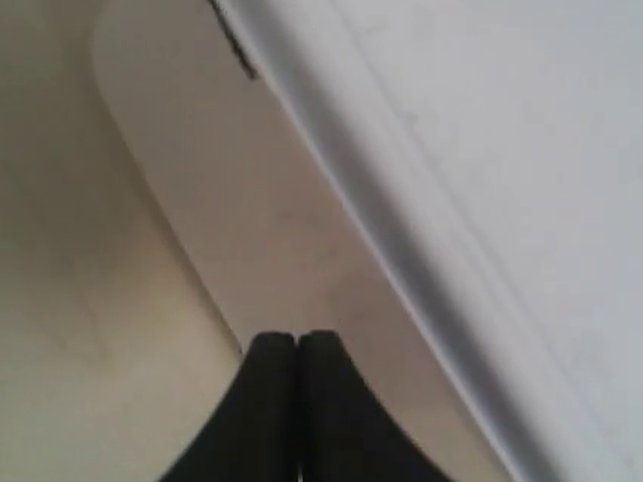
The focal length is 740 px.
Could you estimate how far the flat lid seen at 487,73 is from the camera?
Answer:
4.9 in
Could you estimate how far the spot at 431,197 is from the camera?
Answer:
4.2 in
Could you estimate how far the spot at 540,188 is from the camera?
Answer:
4.8 in
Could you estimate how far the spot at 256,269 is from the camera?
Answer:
5.4 in
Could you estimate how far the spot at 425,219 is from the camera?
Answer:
4.2 in
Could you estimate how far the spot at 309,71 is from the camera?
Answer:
4.0 in
